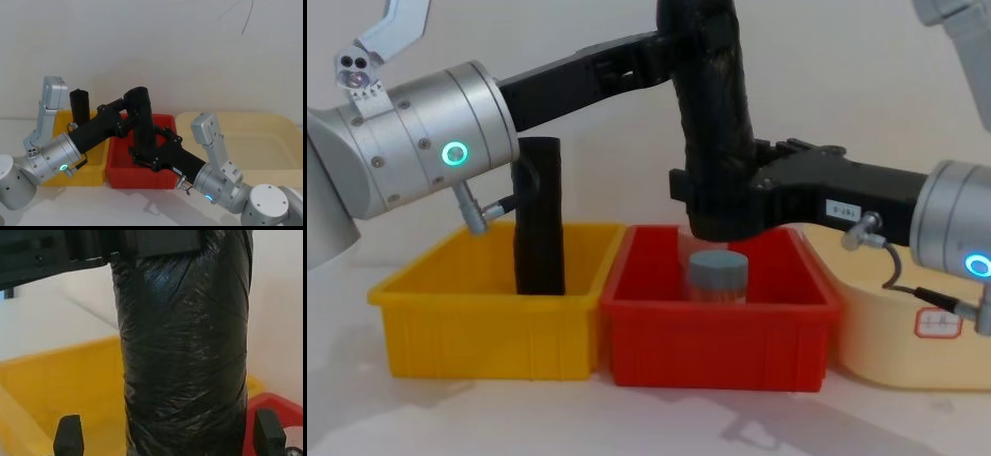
the bag located at x=183, y=327 compared to the spot at x=301, y=364, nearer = The bag located at x=183, y=327.
sensor-to-spot at x=204, y=335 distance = 125 millimeters.
the spot at x=118, y=252 to the spot at x=13, y=304 straight line = 626 millimeters.
the spot at x=13, y=304 minus the spot at x=78, y=365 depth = 252 millimeters.
the bag located at x=183, y=327 to the spot at x=78, y=365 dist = 341 millimeters.
